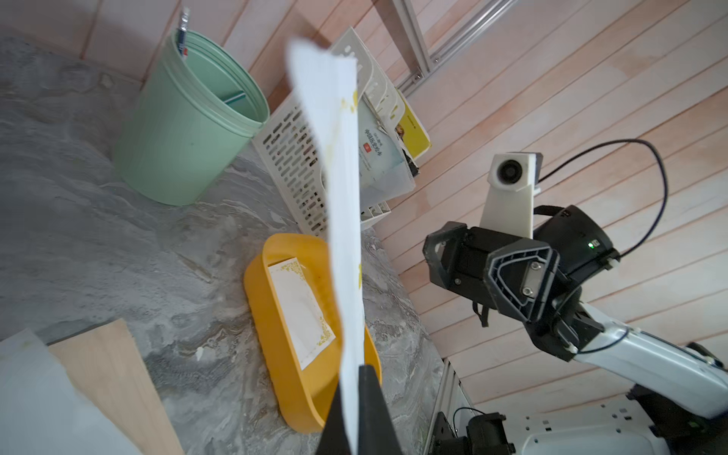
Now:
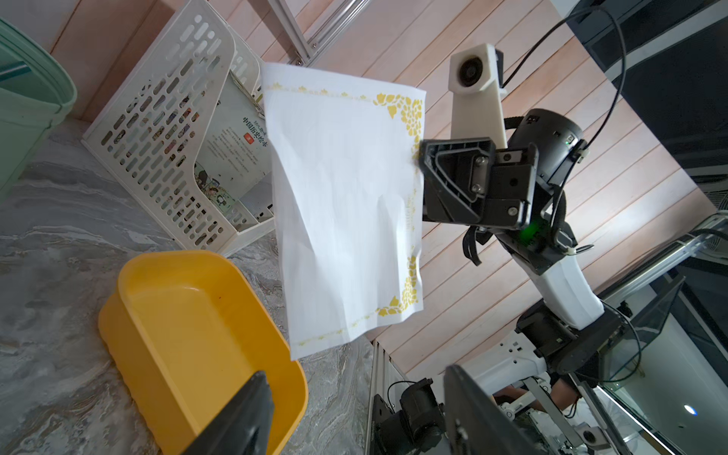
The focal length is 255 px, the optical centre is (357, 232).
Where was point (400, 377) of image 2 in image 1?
[468, 404]
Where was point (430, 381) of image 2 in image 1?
[503, 417]
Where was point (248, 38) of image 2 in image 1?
[378, 57]
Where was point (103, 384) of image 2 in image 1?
[248, 319]
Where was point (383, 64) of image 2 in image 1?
[508, 77]
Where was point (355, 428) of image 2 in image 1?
[414, 433]
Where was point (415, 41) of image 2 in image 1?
[552, 52]
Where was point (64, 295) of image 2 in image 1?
[233, 250]
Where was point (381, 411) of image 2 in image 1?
[443, 430]
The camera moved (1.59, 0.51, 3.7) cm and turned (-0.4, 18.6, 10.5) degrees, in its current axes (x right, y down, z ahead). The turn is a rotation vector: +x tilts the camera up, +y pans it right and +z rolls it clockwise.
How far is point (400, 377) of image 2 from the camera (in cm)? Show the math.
In image 1: (468, 404)
Lens distortion: small, but non-square pixels can throw off triangulation
Estimated depth ≈ 76.8 cm
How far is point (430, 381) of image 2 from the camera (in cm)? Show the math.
In image 1: (503, 417)
Lens distortion: small, but non-square pixels can throw off triangulation
Estimated depth ≈ 47.2 cm
